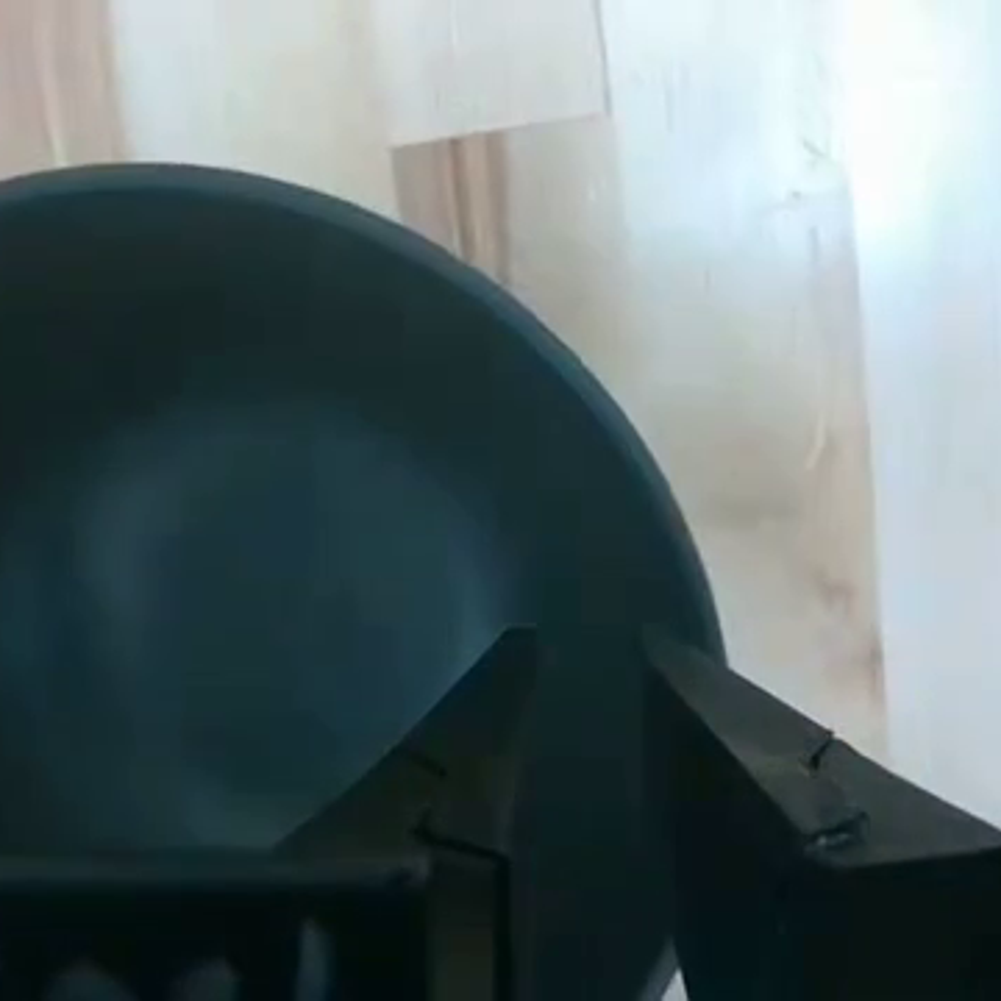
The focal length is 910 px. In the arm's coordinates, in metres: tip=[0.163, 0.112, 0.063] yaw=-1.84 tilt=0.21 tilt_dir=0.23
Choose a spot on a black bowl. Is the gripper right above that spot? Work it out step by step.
Black bowl: at (148, 462)
Going straight down, the gripper lands at: (584, 569)
Offset right in the picture ~ -0.084 m
Offset up in the picture ~ 0.015 m
Picture right, in the arm's axes = (cos(yaw), sin(yaw)) = (cos(-1.84), sin(-1.84)) = (-0.266, -0.964)
Picture up, in the arm's axes = (-sin(yaw), cos(yaw)) = (0.964, -0.266)
Move = offset right * picture right + offset up * picture up = -0.084 * (-0.266, -0.964) + 0.015 * (0.964, -0.266) = (0.037, 0.077) m
Target = tip + move = (0.163, 0.112) + (0.037, 0.077) = (0.200, 0.189) m
Length of the move = sqrt(0.037**2 + 0.077**2) = 0.085 m
Lined up (within 0.02 m)? 0.085 >= 0.02, so no
